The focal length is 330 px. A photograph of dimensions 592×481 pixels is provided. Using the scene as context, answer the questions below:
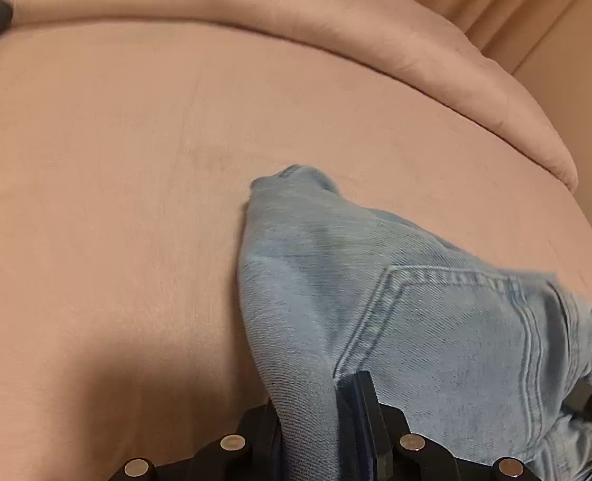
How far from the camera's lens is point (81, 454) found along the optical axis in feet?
0.288

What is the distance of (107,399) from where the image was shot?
107 millimetres

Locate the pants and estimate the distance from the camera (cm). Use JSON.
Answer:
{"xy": [413, 315], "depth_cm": 14.3}

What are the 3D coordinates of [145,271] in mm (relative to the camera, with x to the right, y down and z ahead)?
(-76, 13, 150)

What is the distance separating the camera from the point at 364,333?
13.3 cm

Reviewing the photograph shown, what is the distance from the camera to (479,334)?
0.147 meters

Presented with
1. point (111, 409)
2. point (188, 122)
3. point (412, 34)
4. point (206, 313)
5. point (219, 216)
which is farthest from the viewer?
point (412, 34)

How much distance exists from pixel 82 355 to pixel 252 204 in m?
0.119

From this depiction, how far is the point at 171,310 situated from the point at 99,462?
3.06 inches

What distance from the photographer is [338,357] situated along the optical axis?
125 mm

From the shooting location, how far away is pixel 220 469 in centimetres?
6.0

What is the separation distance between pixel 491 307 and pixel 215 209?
170 mm

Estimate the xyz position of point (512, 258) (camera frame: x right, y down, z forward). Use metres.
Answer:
(0.234, 0.011, 0.296)

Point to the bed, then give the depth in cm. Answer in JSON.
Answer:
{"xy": [65, 199], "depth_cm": 16.0}

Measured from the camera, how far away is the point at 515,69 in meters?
1.110

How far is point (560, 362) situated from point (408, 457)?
6.26 inches

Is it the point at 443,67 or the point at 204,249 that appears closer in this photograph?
the point at 204,249

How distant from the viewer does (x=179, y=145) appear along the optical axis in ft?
0.712

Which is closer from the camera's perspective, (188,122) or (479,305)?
(479,305)
